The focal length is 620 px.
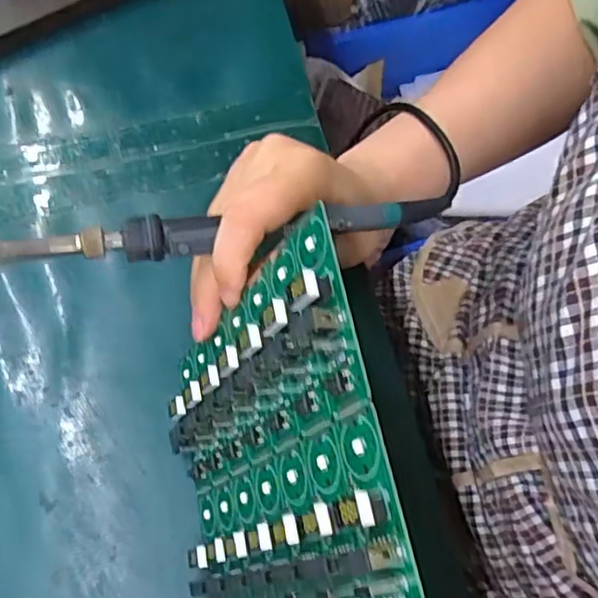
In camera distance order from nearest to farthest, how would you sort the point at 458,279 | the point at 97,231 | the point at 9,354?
the point at 97,231, the point at 9,354, the point at 458,279

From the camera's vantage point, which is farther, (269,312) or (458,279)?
(458,279)

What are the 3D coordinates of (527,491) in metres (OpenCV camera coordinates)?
(0.123, 0.105, 0.347)

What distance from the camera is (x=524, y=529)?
0.351 m

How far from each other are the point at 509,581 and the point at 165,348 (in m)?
0.242

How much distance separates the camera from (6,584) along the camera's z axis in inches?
10.87

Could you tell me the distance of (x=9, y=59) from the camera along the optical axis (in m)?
0.386

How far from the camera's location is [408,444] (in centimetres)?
43.0

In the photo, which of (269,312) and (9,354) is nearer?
(269,312)

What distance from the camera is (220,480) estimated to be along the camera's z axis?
0.272 m

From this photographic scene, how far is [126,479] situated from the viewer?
0.300m

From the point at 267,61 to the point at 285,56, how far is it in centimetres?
1.4

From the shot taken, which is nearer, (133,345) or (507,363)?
(133,345)

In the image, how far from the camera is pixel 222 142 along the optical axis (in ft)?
1.226

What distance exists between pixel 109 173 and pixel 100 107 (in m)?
0.046

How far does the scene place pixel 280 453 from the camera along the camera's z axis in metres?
0.226

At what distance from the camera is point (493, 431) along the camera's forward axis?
0.362 m

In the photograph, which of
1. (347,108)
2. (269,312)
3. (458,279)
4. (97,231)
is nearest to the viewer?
(269,312)

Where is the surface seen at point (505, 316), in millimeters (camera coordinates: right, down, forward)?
(126, 11, 393)

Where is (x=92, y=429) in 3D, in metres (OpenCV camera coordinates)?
(-0.105, 0.066, 0.308)

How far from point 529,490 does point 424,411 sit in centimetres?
9.4

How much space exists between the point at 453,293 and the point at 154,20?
0.275 meters

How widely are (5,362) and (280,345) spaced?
182mm
